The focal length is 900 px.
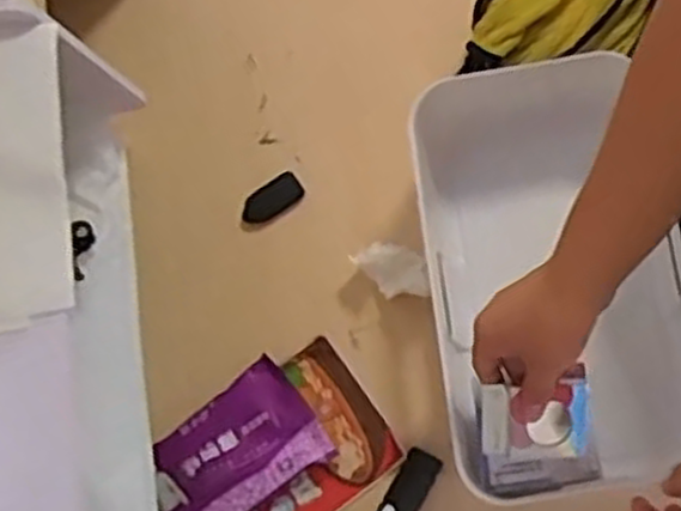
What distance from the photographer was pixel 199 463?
70.7cm

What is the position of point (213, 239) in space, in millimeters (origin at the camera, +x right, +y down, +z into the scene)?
(-93, -12, 754)

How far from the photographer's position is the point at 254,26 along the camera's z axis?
0.790 meters

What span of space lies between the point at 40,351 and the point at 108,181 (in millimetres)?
149

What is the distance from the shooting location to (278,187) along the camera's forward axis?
2.483ft

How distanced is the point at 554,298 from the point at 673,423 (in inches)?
7.68

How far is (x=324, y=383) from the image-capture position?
0.713 metres

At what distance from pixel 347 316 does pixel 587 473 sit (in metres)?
0.224

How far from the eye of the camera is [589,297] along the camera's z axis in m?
0.488

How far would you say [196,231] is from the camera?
29.63 inches

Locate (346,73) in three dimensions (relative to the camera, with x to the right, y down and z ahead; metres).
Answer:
(0.009, -0.156, 0.795)

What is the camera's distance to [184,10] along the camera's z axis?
31.09 inches

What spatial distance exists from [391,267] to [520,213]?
10.7cm

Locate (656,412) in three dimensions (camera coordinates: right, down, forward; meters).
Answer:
(0.227, 0.115, 0.622)

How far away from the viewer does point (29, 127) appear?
494 mm

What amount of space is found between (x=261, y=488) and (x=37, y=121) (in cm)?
31.9

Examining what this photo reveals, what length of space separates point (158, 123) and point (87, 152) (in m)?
0.169

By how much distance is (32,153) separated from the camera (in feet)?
1.612
